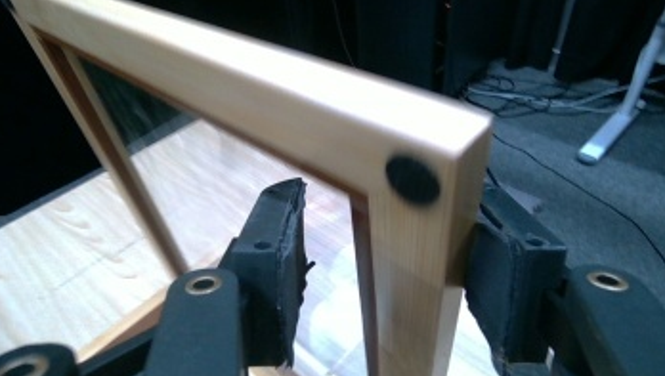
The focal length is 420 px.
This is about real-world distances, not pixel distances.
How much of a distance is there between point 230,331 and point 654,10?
6.770 ft

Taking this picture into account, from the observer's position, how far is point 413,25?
4.693 feet

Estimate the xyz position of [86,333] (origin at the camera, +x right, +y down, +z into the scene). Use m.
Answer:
(-0.228, 0.135, 0.392)

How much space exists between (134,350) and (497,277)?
61 mm

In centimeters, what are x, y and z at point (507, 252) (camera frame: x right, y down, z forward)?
(3.1, 1.1, 7.2)

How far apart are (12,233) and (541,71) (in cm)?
209.7

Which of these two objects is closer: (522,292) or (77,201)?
(522,292)

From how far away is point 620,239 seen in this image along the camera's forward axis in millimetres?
1202

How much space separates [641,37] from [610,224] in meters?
0.907

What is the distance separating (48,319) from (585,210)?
1.400m

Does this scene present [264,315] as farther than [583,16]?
No

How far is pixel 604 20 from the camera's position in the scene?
1.648 m

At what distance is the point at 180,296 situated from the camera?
0.211ft

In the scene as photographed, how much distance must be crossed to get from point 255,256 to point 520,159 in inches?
63.36

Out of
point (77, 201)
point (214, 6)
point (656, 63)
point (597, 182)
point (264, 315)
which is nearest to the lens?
point (264, 315)

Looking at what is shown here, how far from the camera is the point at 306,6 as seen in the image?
4.660 feet

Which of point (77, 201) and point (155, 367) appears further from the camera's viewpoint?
point (77, 201)

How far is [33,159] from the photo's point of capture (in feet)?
3.569

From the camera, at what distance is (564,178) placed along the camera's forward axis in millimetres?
1410

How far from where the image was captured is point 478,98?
1837 millimetres

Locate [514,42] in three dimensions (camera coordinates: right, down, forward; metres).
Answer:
(0.869, -0.692, 1.936)

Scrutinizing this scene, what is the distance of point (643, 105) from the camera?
64.40 inches

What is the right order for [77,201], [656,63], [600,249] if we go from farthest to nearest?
[656,63]
[600,249]
[77,201]
